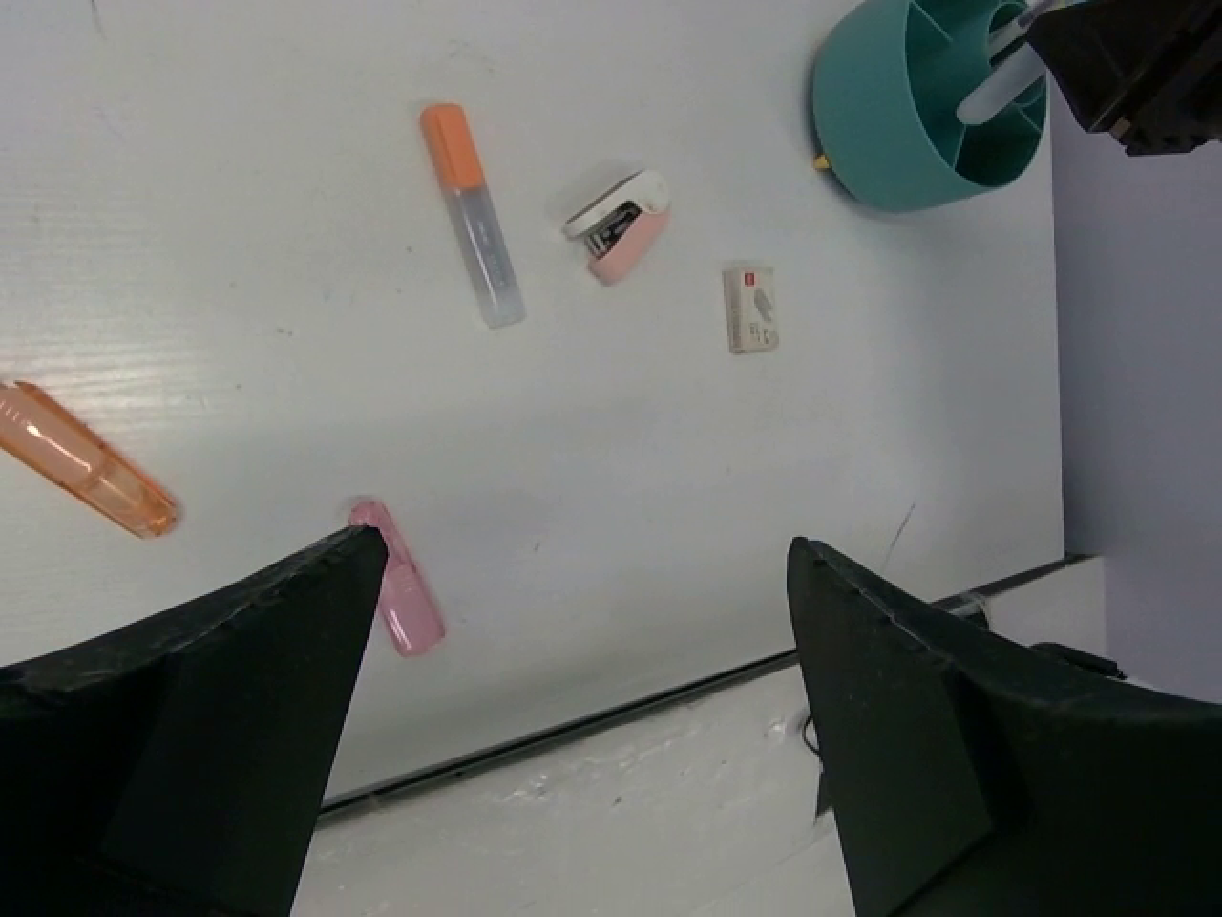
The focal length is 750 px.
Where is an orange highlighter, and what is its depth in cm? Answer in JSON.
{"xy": [86, 459], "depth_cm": 32.0}
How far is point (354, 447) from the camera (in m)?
0.386
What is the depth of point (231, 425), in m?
0.357
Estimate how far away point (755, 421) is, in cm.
51.7
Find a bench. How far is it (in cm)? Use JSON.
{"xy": [230, 287], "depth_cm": 35.4}
